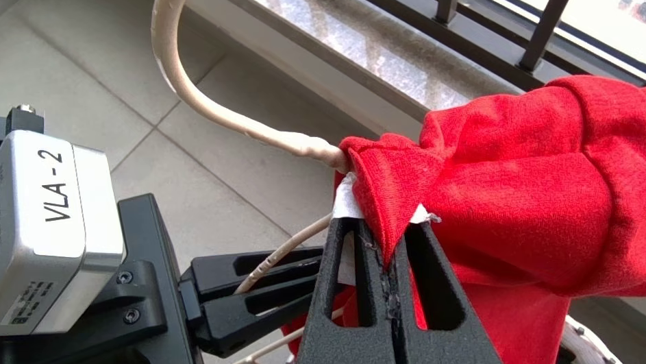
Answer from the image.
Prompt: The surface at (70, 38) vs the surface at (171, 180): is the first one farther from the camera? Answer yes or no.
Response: yes

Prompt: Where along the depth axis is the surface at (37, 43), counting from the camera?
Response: 117.8 cm

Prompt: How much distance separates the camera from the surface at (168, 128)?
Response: 102.3 cm

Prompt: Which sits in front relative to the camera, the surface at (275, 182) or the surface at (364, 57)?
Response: the surface at (364, 57)

